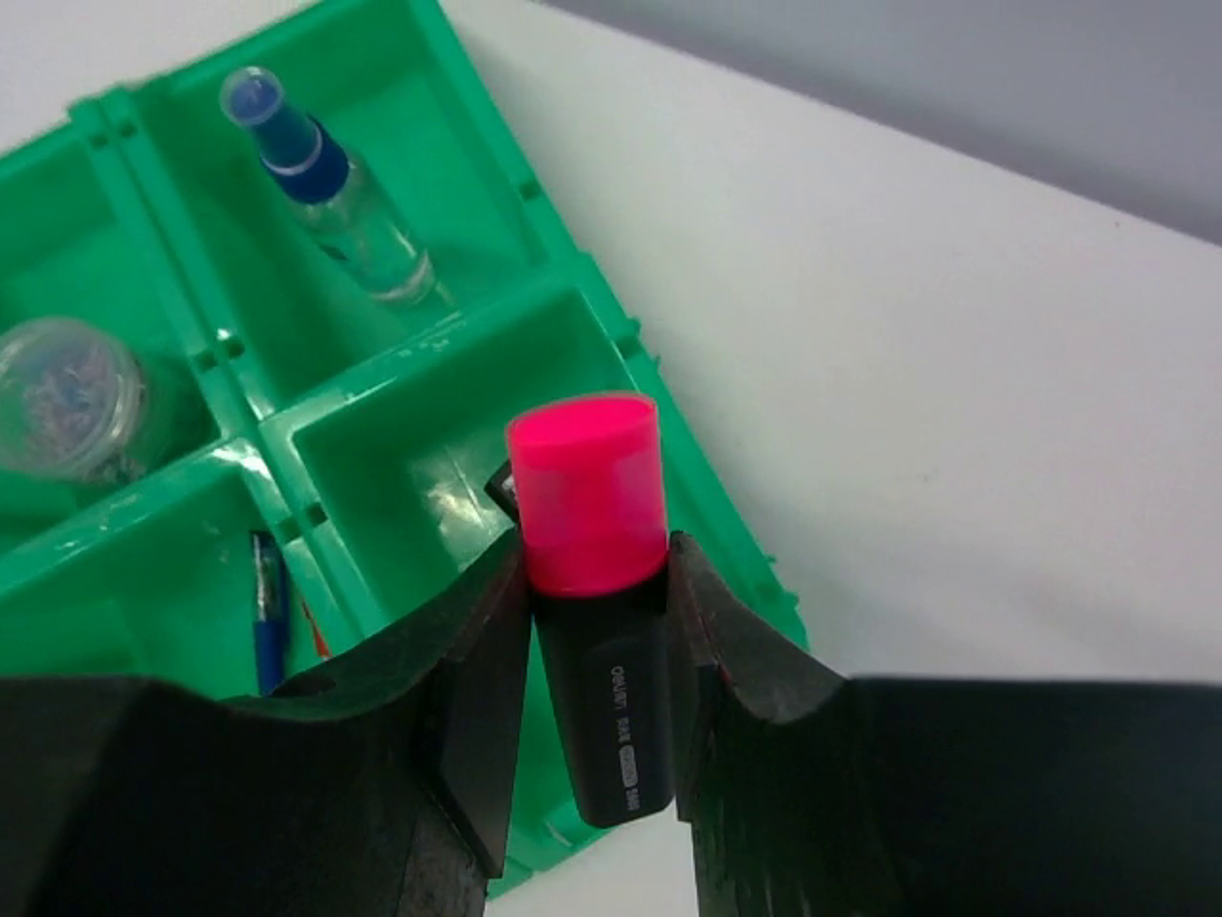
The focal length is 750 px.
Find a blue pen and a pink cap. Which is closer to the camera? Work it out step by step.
Blue pen: pixel (268, 608), depth ≈ 29.5 cm
Pink cap: pixel (585, 488), depth ≈ 12.0 cm
Compare the depths: 12.0 < 29.5
Closer to the camera: pink cap
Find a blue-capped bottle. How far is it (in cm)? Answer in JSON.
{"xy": [321, 178], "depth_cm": 22.9}
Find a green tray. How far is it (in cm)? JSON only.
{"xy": [711, 512], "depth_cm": 23.6}
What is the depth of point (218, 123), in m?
0.312
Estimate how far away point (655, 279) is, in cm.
32.9
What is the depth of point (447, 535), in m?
0.310
